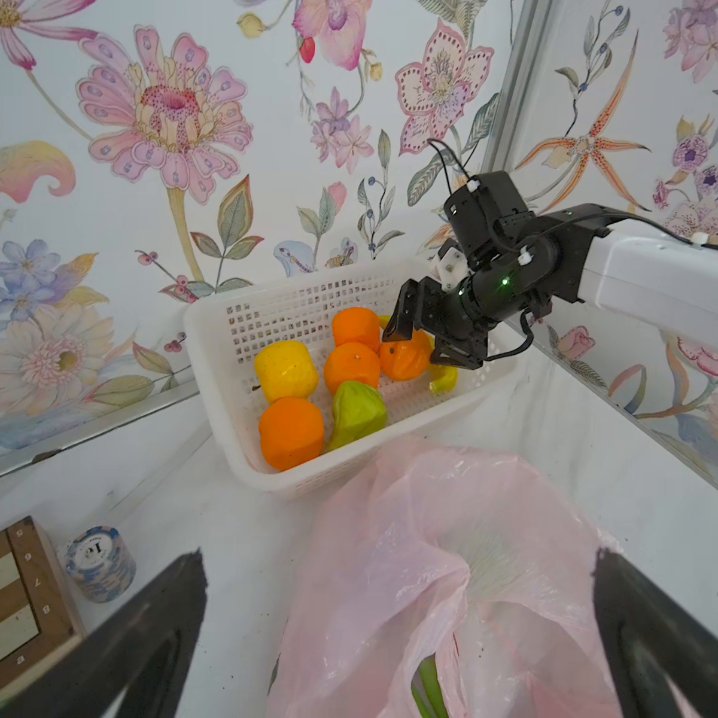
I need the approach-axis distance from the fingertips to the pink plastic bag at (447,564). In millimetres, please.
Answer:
122
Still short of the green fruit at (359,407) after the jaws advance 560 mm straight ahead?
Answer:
no
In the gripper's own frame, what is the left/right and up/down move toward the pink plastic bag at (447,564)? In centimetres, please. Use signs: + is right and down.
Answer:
3.2, 15.9
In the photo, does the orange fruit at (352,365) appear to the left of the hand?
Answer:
yes
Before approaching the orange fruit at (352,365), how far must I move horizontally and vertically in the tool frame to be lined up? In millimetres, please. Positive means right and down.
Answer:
-60, 152
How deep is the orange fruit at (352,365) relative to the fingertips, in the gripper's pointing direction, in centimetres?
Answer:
37.4
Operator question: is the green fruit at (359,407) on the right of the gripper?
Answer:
no
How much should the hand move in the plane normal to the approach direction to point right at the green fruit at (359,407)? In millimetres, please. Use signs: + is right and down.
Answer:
-44, 164
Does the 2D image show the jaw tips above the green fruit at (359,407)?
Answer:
no
